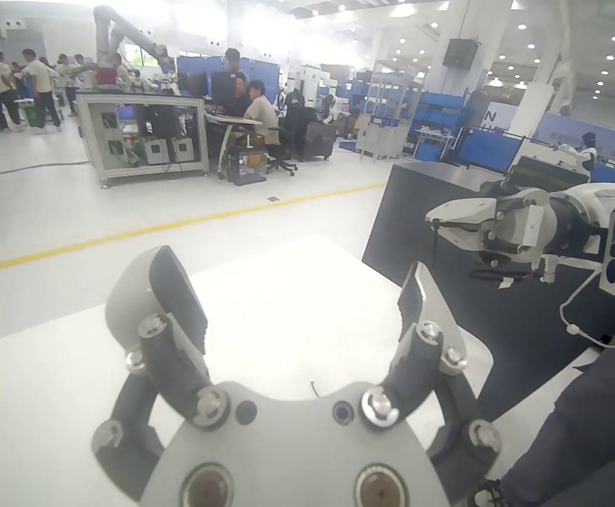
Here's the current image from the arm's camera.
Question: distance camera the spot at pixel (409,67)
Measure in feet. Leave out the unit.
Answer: 16.2

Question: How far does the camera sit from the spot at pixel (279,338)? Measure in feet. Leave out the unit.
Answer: 1.5

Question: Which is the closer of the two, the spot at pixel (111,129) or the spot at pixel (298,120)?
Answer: spot at pixel (111,129)

